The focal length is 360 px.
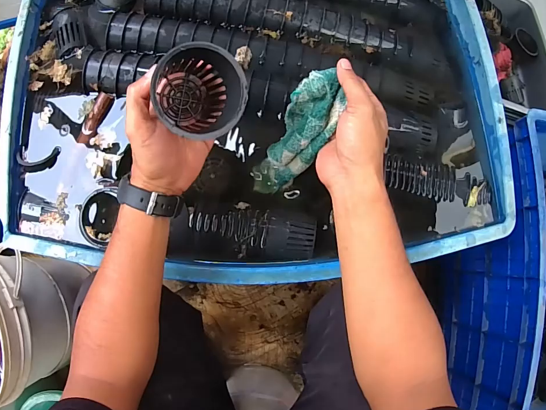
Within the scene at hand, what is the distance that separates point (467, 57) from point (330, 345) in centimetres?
50.6

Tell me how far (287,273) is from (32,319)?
1.456 ft

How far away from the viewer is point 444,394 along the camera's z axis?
0.290m

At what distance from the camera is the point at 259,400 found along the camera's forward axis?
2.044ft

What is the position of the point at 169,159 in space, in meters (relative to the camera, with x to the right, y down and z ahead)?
(-0.097, -0.042, 0.319)

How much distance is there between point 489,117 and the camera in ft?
1.564

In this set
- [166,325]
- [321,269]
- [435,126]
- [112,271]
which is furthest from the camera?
[435,126]

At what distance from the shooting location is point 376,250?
0.321 metres

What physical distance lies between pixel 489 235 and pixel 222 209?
396 millimetres

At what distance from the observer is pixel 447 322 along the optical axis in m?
0.745

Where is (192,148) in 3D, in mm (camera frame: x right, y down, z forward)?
(-82, -58, 353)

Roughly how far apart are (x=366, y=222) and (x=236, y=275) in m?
0.188

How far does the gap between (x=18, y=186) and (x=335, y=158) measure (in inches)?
18.01

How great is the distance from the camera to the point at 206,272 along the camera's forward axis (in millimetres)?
434

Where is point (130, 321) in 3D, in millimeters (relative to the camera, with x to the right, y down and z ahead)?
(-134, 112, 306)

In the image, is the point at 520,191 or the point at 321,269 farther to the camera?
the point at 520,191

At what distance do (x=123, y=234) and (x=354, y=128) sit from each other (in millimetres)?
241

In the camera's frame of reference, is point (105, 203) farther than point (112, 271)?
Yes

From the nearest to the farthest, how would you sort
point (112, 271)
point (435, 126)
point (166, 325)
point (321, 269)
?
point (112, 271) < point (166, 325) < point (321, 269) < point (435, 126)

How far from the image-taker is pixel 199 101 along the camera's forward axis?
1.106 feet

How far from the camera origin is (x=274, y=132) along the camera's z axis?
48.1 centimetres

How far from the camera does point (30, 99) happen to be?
0.463m

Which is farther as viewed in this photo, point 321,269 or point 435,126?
point 435,126
